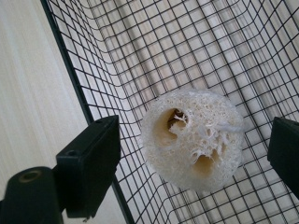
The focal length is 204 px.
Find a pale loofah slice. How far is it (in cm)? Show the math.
Location: (192, 140)
Endpoints: (141, 136), (241, 145)
Size in pixels = sqrt((241 - 141)^2 + (145 - 136)^2) = 100 px
Real size ≈ 5.7 cm
Distance = focal length * real size / size in pixels = 204 * 5.7 / 100 = 11.6 cm
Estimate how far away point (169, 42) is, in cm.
20.2
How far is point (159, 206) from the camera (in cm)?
19.6
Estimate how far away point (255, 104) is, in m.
0.190
